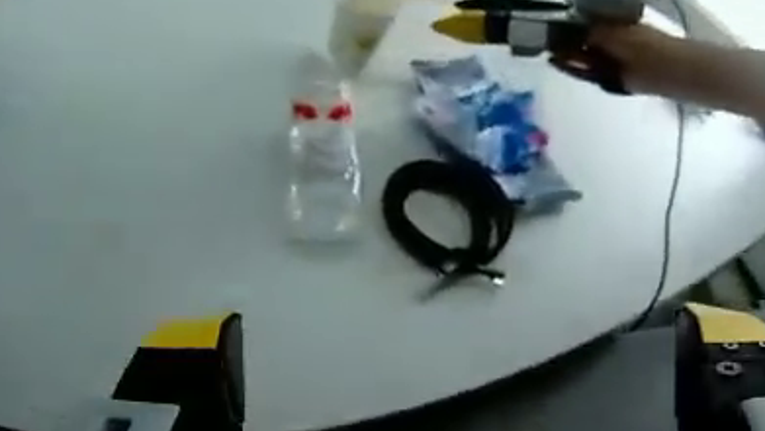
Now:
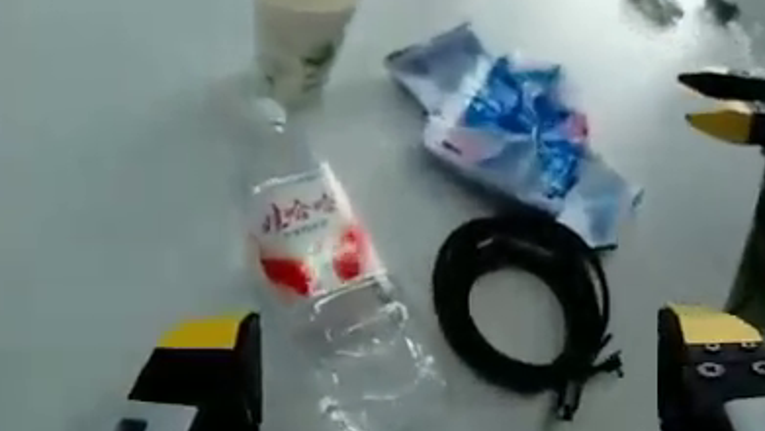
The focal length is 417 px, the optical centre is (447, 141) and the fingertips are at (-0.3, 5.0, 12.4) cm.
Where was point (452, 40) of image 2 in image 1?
[465, 66]
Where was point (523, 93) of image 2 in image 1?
[492, 96]
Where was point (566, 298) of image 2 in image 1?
[478, 224]
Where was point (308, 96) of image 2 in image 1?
[353, 68]
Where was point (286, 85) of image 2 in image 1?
[341, 56]
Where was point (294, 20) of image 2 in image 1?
[356, 17]
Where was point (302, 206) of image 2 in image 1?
[319, 107]
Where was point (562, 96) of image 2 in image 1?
[533, 115]
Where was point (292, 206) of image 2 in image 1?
[312, 105]
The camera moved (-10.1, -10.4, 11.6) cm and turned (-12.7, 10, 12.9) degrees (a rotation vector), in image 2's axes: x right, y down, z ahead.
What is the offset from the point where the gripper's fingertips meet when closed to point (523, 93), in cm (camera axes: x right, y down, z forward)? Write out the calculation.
Same point in image 1: (492, 96)
Lens distortion: small
With the camera's turn undone = (492, 96) rotated by (12.7, -10, -12.9) degrees = (397, -2)
Shift in x = 397 - 523 = -126 px
Pixels from centre = 397 - 447 = -50 px
Depth = (focal length * move right - pixels from centre * move ahead) / shift = (417 * (-10.1) - (-50) * 11.6) / (-126) = (-4211.7 - (-580)) / (-126) = -3631.7 / (-126) = 28.8 cm
Right of the camera = (x - centre x) * depth / focal length = (523 - 447) * 28.8 / 417 = 5.2 cm
Down from the camera = (y - centre y) * depth / focal length = (93 - 141) * 28.8 / 417 = -3.3 cm
Offset = (right, down, depth) - fingertips = (5.2, -3.3, 28.8) - (-0.3, 5.0, 12.4) = (5.5, -8.3, 16.4) cm
Between the fingers? no
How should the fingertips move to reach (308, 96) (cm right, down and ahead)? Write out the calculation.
Same point in image 1: (353, 68)
Lens distortion: small
With the camera's turn undone = (353, 68) rotated by (12.7, -10, -12.9) degrees = (237, -5)
Shift in y = -5 - 96 = -101 px
Pixels from centre = -5 - 141 = -146 px
Depth = (focal length * move down - pixels from centre * move ahead) / shift = (417 * (-10.4) - (-146) * 11.6) / (-101) = (-4336.8 - (-1693.6)) / (-101) = -2643.2 / (-101) = 26.2 cm
Right of the camera ≈ -9.2 cm
Down from the camera ≈ -2.9 cm
Offset = (right, down, depth) - fingertips = (-9.2, -2.9, 26.2) - (-0.3, 5.0, 12.4) = (-8.9, -7.9, 13.8) cm
Between the fingers? no
